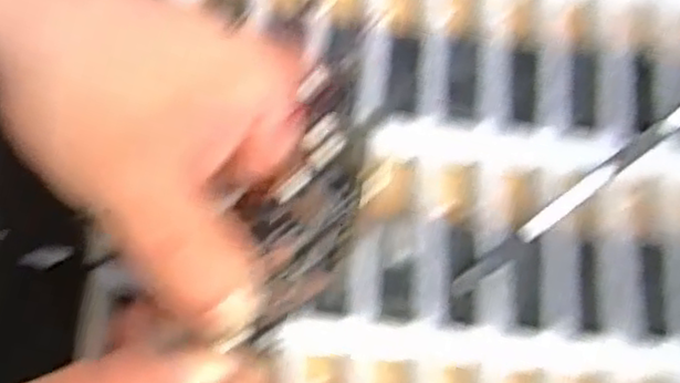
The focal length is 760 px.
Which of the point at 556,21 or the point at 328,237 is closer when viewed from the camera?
the point at 328,237

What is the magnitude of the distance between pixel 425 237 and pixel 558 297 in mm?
57

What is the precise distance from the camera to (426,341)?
28.7 centimetres

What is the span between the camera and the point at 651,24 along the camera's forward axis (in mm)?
331

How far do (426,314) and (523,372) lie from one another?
0.042m

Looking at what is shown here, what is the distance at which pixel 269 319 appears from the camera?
19.5 cm

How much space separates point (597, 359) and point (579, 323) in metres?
0.014

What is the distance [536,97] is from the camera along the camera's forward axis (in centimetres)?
31.2

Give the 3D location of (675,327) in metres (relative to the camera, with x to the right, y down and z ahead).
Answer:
(0.128, 0.052, 0.303)

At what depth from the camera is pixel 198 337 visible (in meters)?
0.195

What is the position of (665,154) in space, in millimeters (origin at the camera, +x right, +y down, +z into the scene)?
(131, -15, 315)

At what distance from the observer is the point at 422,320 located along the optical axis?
28.6 cm

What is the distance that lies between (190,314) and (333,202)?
0.047 m

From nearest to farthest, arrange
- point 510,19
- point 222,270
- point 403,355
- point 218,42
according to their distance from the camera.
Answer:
point 222,270 → point 218,42 → point 403,355 → point 510,19

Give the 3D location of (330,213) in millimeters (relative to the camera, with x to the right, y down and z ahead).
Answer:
(-3, 5, 193)

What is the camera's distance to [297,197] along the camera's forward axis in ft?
0.652

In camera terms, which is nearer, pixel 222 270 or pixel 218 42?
pixel 222 270

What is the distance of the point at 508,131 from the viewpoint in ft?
1.004

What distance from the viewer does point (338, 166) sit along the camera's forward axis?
194mm

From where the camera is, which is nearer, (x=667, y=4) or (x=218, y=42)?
(x=218, y=42)

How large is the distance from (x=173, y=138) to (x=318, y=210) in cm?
4.3

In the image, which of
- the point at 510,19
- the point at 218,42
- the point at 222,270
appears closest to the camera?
the point at 222,270

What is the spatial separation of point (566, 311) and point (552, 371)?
0.023 metres
